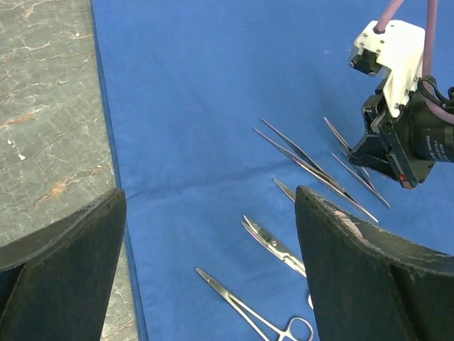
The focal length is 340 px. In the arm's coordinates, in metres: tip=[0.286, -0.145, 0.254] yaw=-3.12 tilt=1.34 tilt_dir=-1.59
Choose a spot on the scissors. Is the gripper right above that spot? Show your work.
Scissors: pixel (234, 302)
Going straight down, the gripper lands at: (172, 267)
Offset right in the image ≈ 0.066 m
Offset up in the image ≈ -0.032 m
Image right, in the arm's axes = (cos(yaw), sin(yaw)) = (cos(-3.12), sin(-3.12)) = (-1.000, -0.022)
Image up, in the arm's axes = (-sin(yaw), cos(yaw)) = (0.022, -1.000)
Move = offset right * image right + offset up * image up = 0.066 * (-1.000, -0.022) + (-0.032) * (0.022, -1.000) = (-0.067, 0.031) m
Goal = tip + move = (0.286, -0.145) + (-0.067, 0.031) = (0.219, -0.114) m
Length of the move = sqrt((-0.067)^2 + 0.031^2) = 0.074 m
Lined up (within 0.02 m)? 0.074 >= 0.02, so no
